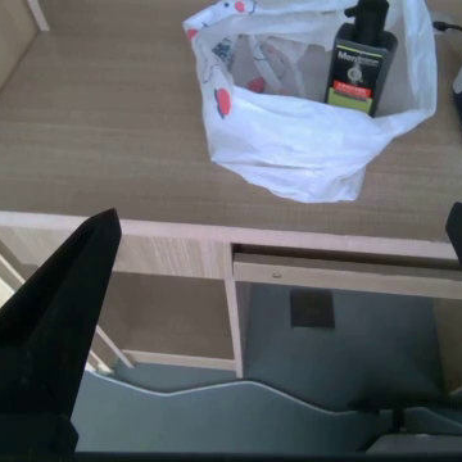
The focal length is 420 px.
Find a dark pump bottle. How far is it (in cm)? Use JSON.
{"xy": [363, 42], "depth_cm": 41.9}
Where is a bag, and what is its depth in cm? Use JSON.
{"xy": [298, 143], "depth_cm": 38.8}
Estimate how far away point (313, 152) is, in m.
0.394
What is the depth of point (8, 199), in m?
0.437
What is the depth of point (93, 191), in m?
0.441
